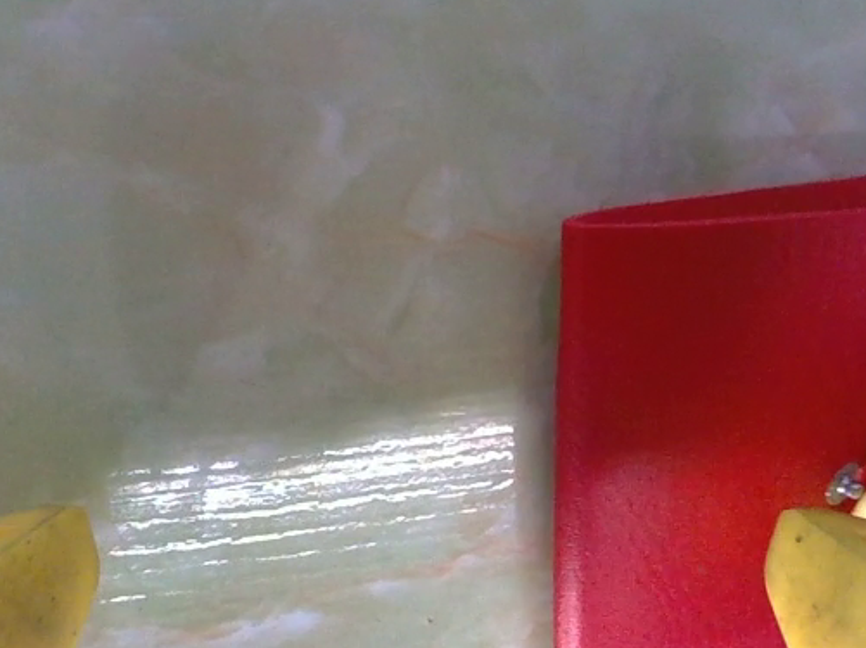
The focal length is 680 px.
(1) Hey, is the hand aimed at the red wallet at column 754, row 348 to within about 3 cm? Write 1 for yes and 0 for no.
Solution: 0
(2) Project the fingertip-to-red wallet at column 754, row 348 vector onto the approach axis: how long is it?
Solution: 2.7 cm.
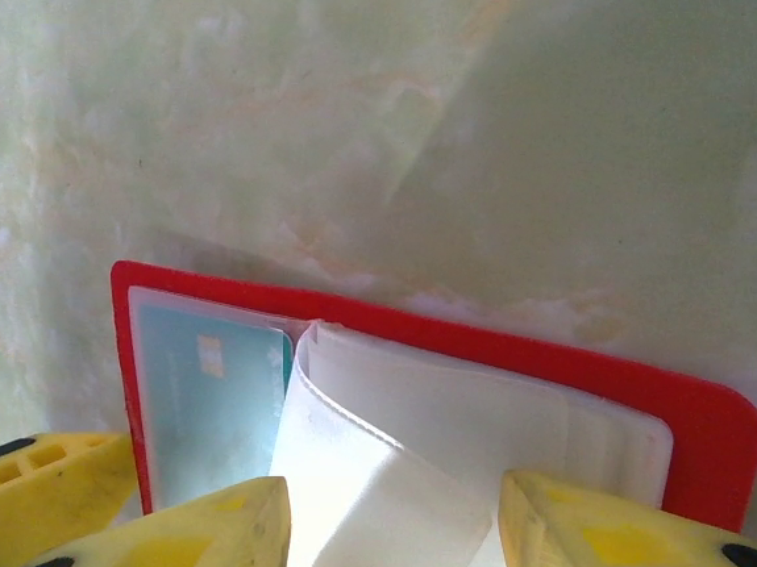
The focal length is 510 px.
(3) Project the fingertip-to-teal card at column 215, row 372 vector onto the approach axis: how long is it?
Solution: 4.5 cm.
